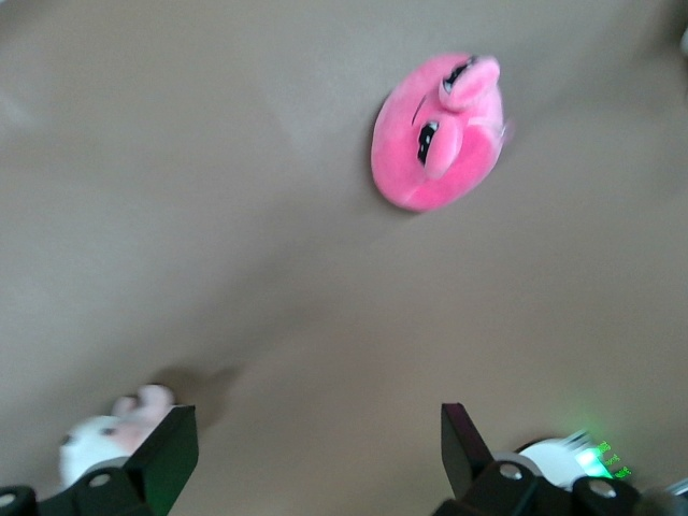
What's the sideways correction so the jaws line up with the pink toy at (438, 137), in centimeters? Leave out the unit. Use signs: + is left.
-10.5
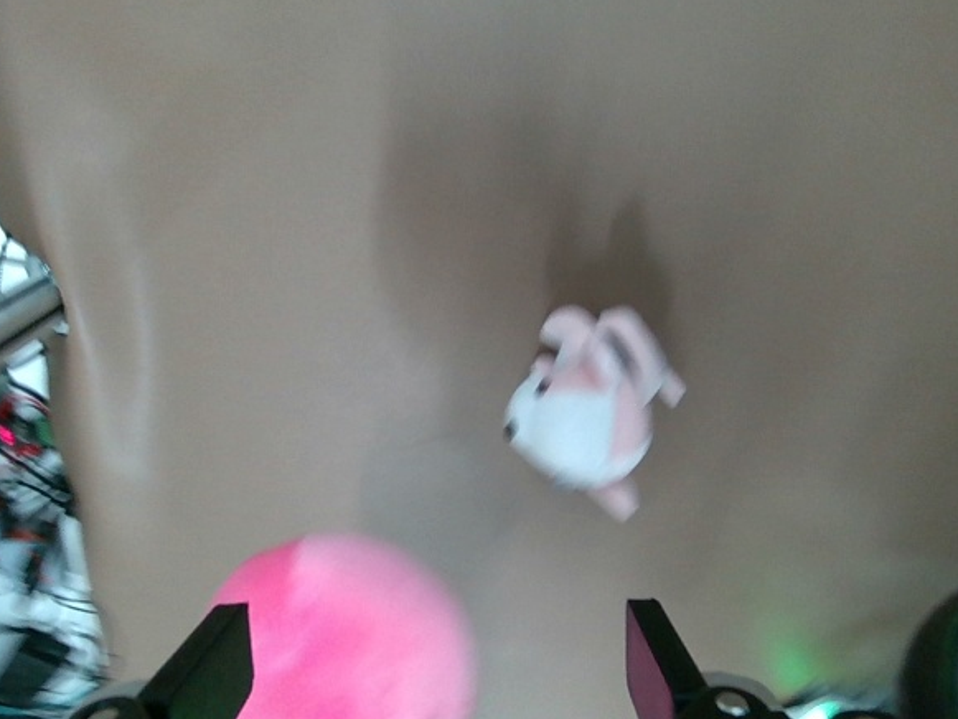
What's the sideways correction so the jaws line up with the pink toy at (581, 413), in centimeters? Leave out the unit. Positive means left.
-9.1
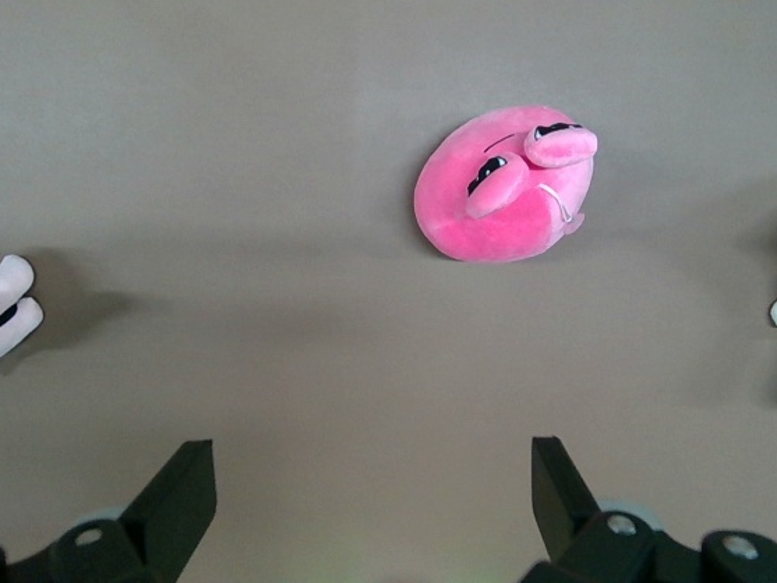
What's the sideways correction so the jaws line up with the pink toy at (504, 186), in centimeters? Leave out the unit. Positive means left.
-9.5
